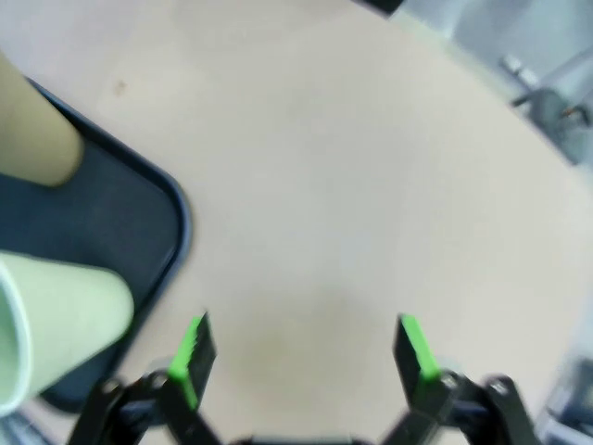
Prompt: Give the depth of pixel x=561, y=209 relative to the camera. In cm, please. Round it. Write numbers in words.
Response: Thirty-two centimetres.

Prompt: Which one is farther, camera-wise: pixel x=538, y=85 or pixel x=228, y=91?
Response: Pixel x=538, y=85.

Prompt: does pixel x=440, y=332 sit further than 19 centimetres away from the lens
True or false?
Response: True.

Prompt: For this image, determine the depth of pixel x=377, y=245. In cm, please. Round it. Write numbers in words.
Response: Twenty-nine centimetres.

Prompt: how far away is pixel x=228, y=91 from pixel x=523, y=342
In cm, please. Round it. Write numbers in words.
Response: Forty centimetres.

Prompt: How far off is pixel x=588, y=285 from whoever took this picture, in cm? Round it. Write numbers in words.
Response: Thirty-one centimetres.

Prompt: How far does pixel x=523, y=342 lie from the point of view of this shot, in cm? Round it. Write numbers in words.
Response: Twenty-nine centimetres.

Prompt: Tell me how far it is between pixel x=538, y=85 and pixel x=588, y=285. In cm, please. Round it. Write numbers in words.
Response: One hundred sixty-nine centimetres.

